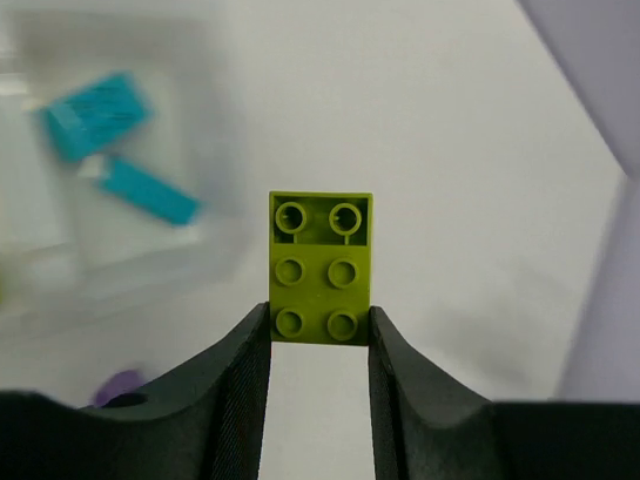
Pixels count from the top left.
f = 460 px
Q: Which of the surface at 413,166 and the surface at 578,339 is the camera farther from?
A: That's the surface at 578,339.
Q: Is the surface at 108,190 nearer to the point the photo was taken from than the surface at 393,235?
A: Yes
Q: Which of the surface at 470,343 or the surface at 169,195 is the shorter distance from the camera?
A: The surface at 169,195 is in front.
